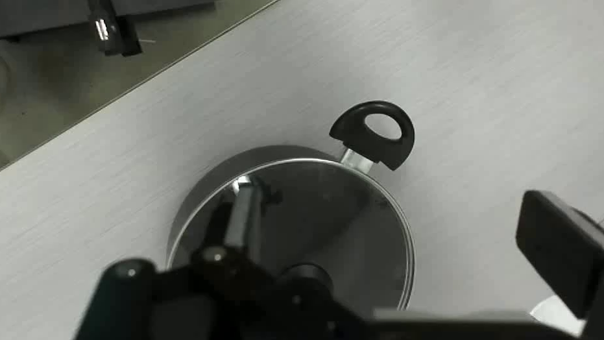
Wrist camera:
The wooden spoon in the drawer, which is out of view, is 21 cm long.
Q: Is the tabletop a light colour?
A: Yes, it's light grey.
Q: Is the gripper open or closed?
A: It looks open.
Q: Measure how far the point at (x=490, y=248) and the spot at (x=368, y=148) are from each other. (in centimetres) Number only.
A: 31.0
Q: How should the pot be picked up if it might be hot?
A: Use oven mitts or a heat-safe grip and hold it by its handles, keeping it level.
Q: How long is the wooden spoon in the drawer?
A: The wooden spoon is 21 cm long.
Q: Could you estimate how far the spot at (x=368, y=148) is from the camera? (in centimetres) Number only.
A: 44.4
